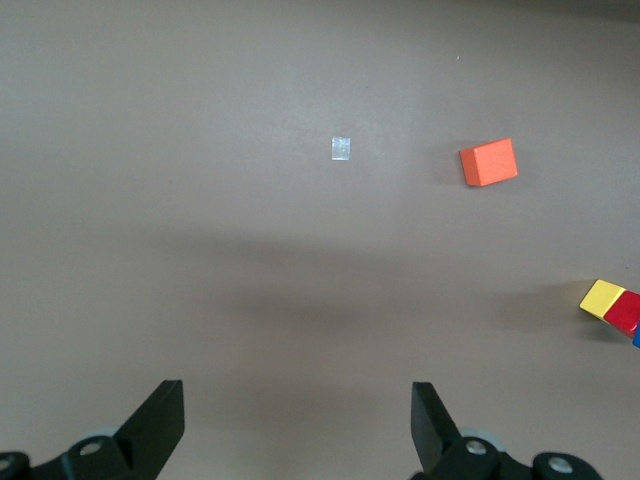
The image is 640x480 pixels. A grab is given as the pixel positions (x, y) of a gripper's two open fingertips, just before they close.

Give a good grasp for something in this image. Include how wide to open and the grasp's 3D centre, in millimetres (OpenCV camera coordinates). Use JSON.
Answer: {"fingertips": [[472, 190], [498, 136]], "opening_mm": 78, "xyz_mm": [218, -109, 520]}

